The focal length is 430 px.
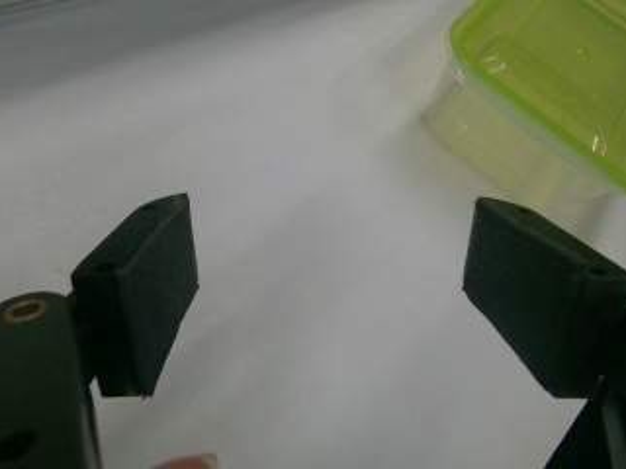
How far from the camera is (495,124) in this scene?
23.0cm

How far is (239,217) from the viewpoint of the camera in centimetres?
17.1

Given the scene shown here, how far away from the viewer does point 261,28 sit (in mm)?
226

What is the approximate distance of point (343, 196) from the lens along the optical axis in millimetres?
190

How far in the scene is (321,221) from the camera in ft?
0.593

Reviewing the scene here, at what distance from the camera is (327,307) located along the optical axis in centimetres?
16.4

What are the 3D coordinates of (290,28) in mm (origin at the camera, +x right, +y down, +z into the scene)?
(-12, -114, 233)

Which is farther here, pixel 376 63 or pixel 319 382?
pixel 376 63

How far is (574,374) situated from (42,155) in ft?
0.592

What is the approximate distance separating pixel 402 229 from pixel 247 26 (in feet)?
0.444

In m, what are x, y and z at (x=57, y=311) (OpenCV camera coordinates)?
(-0.042, 0.013, 0.069)

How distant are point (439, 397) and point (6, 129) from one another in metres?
0.193

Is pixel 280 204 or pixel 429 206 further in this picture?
pixel 429 206

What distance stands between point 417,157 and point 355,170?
0.038 metres

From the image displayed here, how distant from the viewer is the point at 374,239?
18.4cm

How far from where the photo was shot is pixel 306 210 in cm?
18.1

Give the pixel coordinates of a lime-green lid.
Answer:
(580, 73)

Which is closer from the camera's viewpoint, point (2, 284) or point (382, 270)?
point (2, 284)
